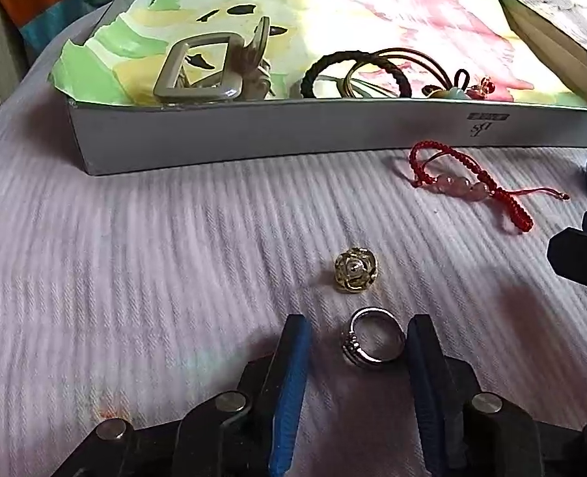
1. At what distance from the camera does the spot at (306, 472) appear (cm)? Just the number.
9.0
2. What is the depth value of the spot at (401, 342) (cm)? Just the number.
11.2
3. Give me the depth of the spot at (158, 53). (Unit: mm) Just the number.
219
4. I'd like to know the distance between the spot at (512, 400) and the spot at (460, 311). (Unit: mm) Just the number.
35
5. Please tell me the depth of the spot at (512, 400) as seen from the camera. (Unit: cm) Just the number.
10.2
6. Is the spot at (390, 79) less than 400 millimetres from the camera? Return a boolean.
true
